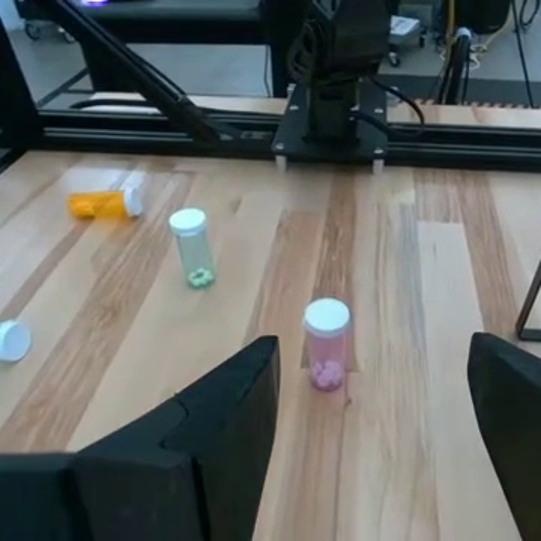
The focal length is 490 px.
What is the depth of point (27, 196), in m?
0.496
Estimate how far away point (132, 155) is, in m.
0.563
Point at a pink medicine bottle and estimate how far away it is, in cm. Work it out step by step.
Location: (326, 313)
Edge pixels: (307, 344), (346, 344)
Apparent size = 346 - 307 = 39 px
Actual size ≈ 2.4 cm
Distance = focal length × actual size / apparent size = 490 × 2.4 / 39 = 30.2 cm
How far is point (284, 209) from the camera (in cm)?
48.2
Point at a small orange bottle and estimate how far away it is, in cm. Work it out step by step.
Location: (116, 203)
Edge pixels: (68, 202), (140, 202)
Apparent size = 140 - 68 = 72 px
Actual size ≈ 6.8 cm
Distance = focal length × actual size / apparent size = 490 × 6.8 / 72 = 46.3 cm
